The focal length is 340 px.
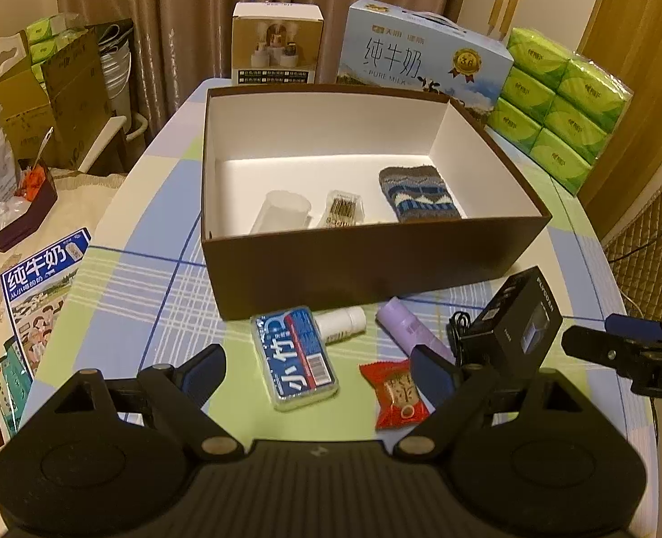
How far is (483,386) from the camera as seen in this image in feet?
0.279

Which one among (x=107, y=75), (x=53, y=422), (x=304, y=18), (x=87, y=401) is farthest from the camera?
(x=107, y=75)

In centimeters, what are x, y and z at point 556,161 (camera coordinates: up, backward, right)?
(21.1, -53.4, 45.0)

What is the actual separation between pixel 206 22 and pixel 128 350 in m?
1.435

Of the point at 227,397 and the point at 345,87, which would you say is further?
the point at 345,87

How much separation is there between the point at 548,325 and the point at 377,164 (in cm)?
31.9

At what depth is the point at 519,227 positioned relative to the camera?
0.291m

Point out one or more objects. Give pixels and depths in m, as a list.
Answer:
- brown box (364, 270): 0.284 m
- blue tissue pack (295, 358): 0.265 m
- table (147, 297): 0.304 m

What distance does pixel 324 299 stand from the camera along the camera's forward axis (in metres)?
0.311

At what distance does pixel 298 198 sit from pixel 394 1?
1.215 m

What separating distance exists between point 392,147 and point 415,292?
0.801ft

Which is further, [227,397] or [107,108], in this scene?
[107,108]

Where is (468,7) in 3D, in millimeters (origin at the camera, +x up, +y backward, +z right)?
(959, -883, 520)

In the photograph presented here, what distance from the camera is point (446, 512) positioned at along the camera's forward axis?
0.137ft

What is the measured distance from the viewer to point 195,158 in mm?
428

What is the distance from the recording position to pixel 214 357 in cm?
12.5

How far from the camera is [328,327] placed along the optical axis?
0.966 ft

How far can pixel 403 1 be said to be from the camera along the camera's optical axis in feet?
3.331
